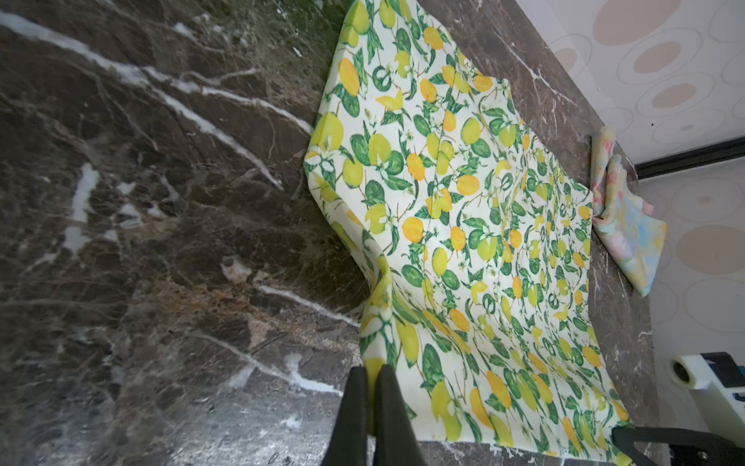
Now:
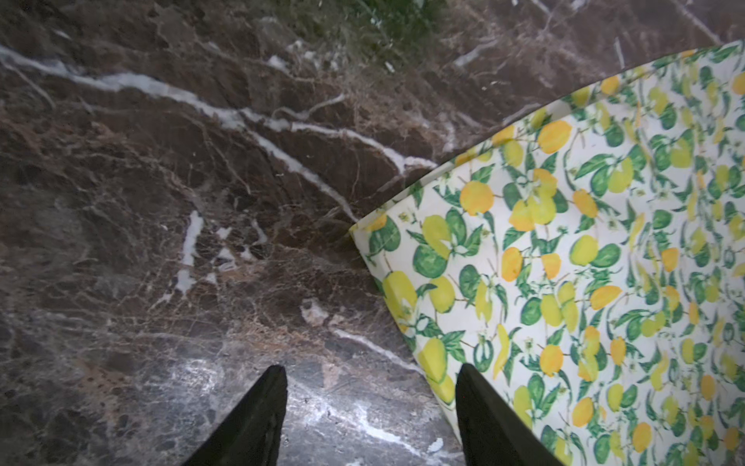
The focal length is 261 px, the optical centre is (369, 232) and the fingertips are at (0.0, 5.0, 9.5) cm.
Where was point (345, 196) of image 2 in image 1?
[262, 159]
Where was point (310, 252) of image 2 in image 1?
[228, 210]
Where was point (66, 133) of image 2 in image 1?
out of view
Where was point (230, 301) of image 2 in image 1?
[136, 261]
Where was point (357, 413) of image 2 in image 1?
[288, 367]
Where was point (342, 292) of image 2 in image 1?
[265, 249]
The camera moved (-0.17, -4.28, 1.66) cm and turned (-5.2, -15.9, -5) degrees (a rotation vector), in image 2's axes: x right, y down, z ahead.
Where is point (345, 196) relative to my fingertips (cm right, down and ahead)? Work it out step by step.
In image 1: (262, 159)
Lens distortion: small
With the camera's turn undone = (262, 159) rotated by (5.2, 15.9, 5) degrees = (345, 133)
Disparity in y = 133 - 196 = -63 px
Pixels from centre = 133 - 232 = -99 px
Depth = (focal length * move down - pixels from centre * move ahead) / disparity = (261 * (-4.28) - (-99) * 1.66) / (-63) = (-1117.08 - (-164.34)) / (-63) = -952.74 / (-63) = 15.1 cm
Right of the camera = (x - centre x) * depth / focal length = (345 - 369) * 15.1 / 261 = -1.4 cm
Down from the camera = (y - centre y) * depth / focal length = (196 - 232) * 15.1 / 261 = -2.1 cm
From the fingertips = (right, down, depth) - fingertips = (-1.4, -2.1, 15.1) - (0.0, 5.0, 9.5) = (-1.4, -7.1, 5.6) cm
Between the fingers? no
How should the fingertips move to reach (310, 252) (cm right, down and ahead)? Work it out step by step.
In image 1: (228, 210)
Lens distortion: small
With the camera's turn undone = (228, 210) rotated by (5.2, 15.9, 5) degrees = (313, 181)
Disparity in y = 181 - 252 = -71 px
Pixels from centre = 181 - 232 = -51 px
Depth = (focal length * move down - pixels from centre * move ahead) / disparity = (261 * (-4.28) - (-51) * 1.66) / (-71) = (-1117.08 - (-84.66)) / (-71) = -1032.42 / (-71) = 14.5 cm
Right of the camera = (x - centre x) * depth / focal length = (310 - 369) * 14.5 / 261 = -3.3 cm
Down from the camera = (y - centre y) * depth / focal length = (252 - 232) * 14.5 / 261 = 1.1 cm
From the fingertips = (right, down, depth) - fingertips = (-3.3, 1.1, 14.5) - (0.0, 5.0, 9.5) = (-3.3, -3.9, 5.0) cm
Between the fingers? no
